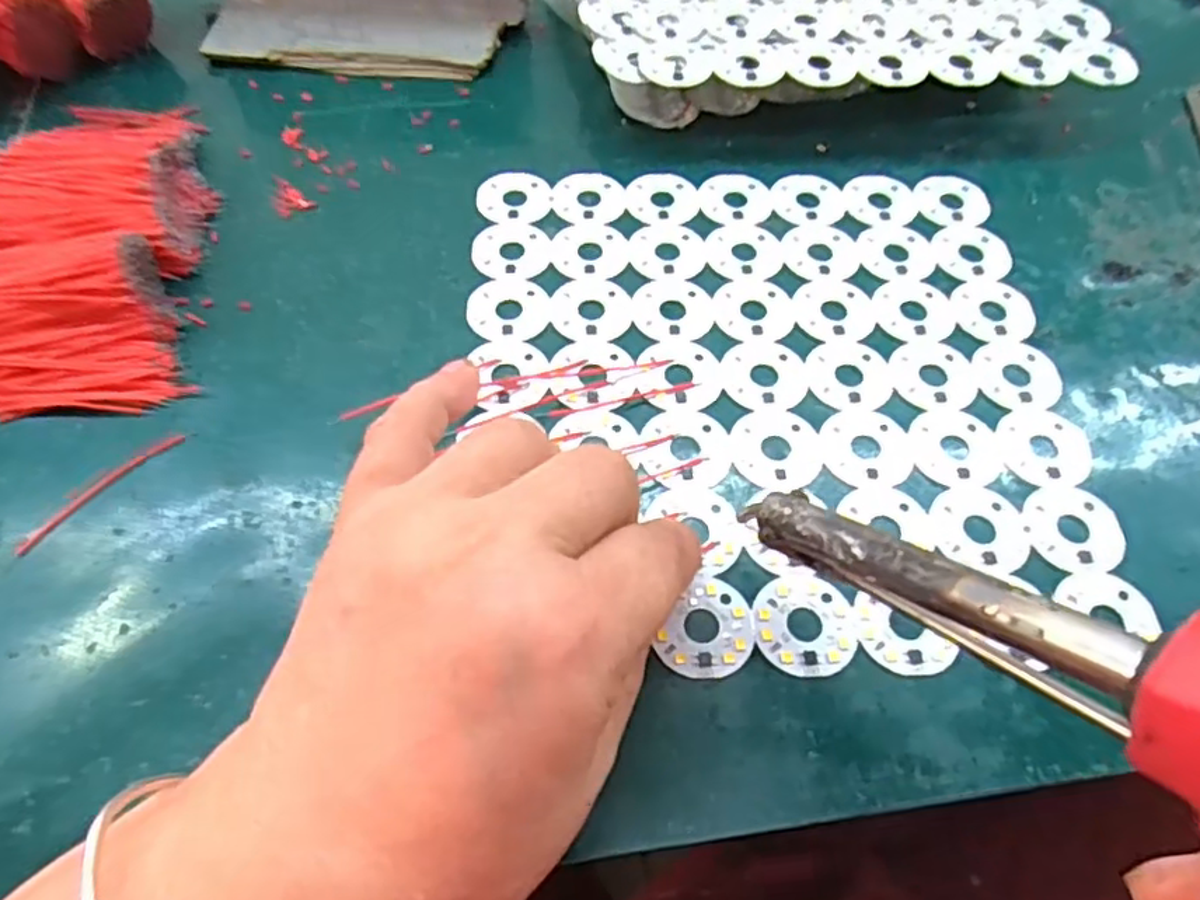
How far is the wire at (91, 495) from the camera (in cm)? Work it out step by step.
Endpoints: (14, 552), (180, 434)
Physical span ≈ 6.5 cm
Span in the image = √((180 - 14)² + (552 - 434)²) = 204 px
Focal length ≈ 800 px
Depth = focal length · physical span / span in the image = 800 · 6.5 / 204 = 25.5 cm
